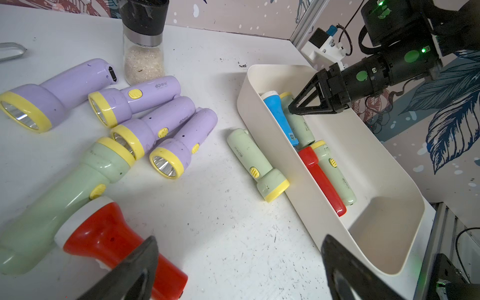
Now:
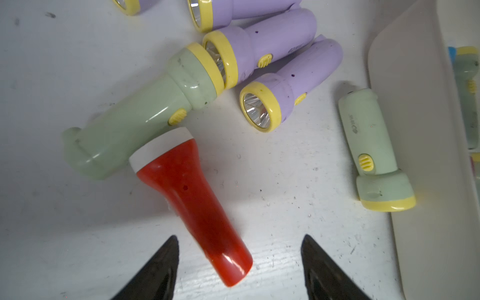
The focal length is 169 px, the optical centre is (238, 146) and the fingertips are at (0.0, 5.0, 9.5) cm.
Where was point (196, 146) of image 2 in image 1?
[118, 207]
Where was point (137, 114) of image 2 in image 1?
[57, 202]
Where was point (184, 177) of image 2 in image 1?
[109, 232]
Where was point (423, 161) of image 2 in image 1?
[282, 157]
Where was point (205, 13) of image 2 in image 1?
[108, 116]
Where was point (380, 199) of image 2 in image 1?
[269, 191]
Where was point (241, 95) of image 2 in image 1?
[151, 160]
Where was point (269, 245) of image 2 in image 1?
[207, 266]
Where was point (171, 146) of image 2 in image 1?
[92, 212]
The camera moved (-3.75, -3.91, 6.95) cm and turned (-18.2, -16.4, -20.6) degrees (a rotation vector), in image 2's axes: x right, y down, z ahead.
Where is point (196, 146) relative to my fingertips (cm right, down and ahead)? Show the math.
Match in image 1: (118, 207)
Lens distortion: small, but non-square pixels can throw off triangulation
Depth ≈ 13.3 cm
Right of the camera = (x - centre x) * depth / focal length = (196 - 238) * 13.3 / 169 = -3.3 cm
Down from the camera = (y - centre y) * depth / focal length = (146 - 146) * 13.3 / 169 = 0.0 cm
Offset = (right, down, depth) - fingertips = (-3.3, 0.0, 13.3) - (0.0, 5.0, 9.5) = (-3.3, -5.0, 3.8) cm
Between the fingers? no
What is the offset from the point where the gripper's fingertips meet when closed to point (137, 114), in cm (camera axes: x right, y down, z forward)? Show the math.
Match in image 1: (57, 202)
Lens distortion: small, but non-square pixels can throw off triangulation
Depth ≈ 12.0 cm
Right of the camera = (x - centre x) * depth / focal length = (137 - 238) * 12.0 / 169 = -7.2 cm
Down from the camera = (y - centre y) * depth / focal length = (114 - 146) * 12.0 / 169 = -2.3 cm
Offset = (right, down, depth) - fingertips = (-7.2, -2.3, 12.0) - (0.0, 5.0, 9.5) = (-7.2, -7.3, 2.5) cm
Between the fingers? no
